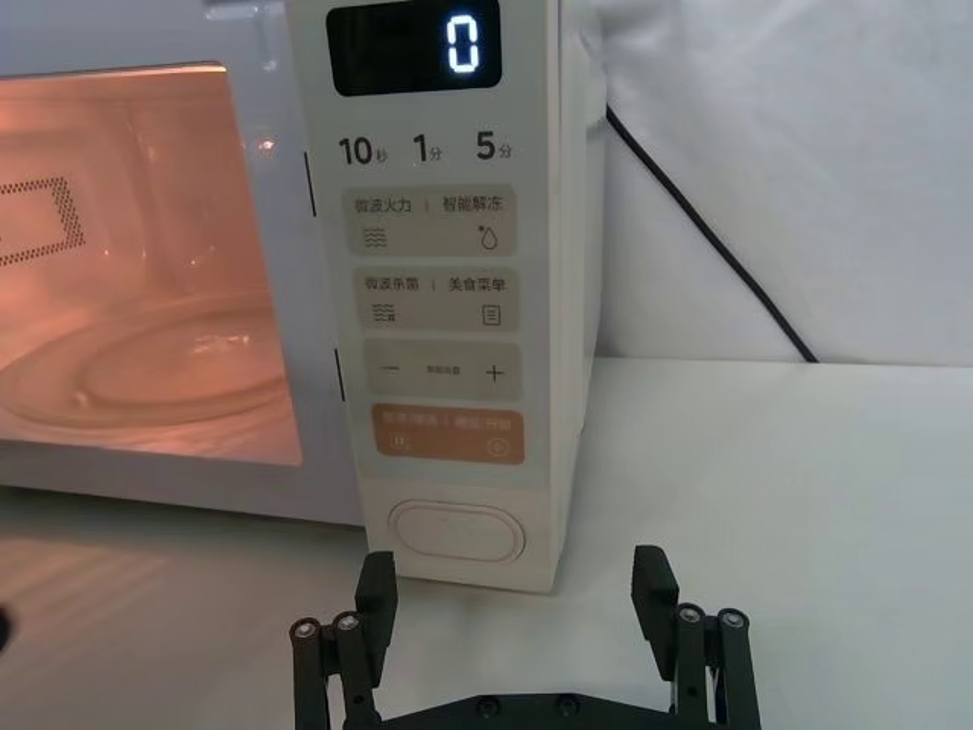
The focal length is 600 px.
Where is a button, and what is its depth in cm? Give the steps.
Location: (478, 533)
Opposite edges: (390, 524), (523, 538)
Size in pixels = sqrt((523 - 390)^2 + (538 - 524)^2) = 134 px
True size ≈ 5.6 cm
Depth = focal length * true size / size in pixels = 600 * 5.6 / 134 = 25.1 cm
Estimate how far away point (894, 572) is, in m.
0.271
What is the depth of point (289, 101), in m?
0.189
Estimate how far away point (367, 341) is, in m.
0.218
